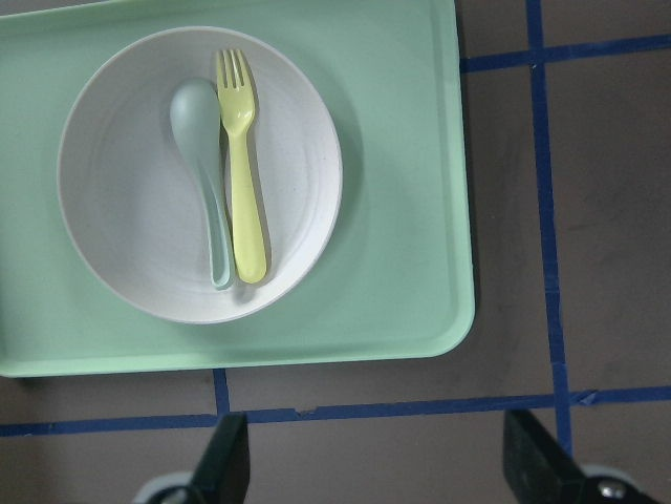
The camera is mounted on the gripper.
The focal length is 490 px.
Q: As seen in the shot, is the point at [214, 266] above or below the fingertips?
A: above
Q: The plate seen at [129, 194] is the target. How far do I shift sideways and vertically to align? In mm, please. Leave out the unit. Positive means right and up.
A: (-166, +80)
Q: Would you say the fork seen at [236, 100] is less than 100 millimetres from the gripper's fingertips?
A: nope
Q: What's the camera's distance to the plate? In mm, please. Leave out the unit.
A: 355
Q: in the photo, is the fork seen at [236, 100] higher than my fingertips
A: yep
